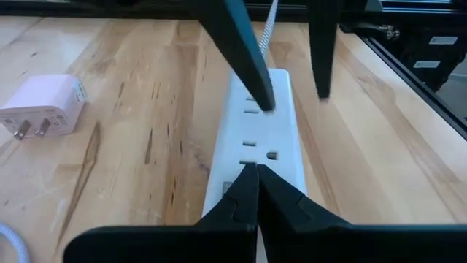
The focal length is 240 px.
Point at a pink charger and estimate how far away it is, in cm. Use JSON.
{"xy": [44, 109], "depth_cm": 17.4}
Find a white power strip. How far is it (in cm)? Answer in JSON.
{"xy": [257, 139], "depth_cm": 11.8}
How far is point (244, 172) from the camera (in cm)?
9.3
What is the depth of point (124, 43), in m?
0.313
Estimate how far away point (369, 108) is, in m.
0.230
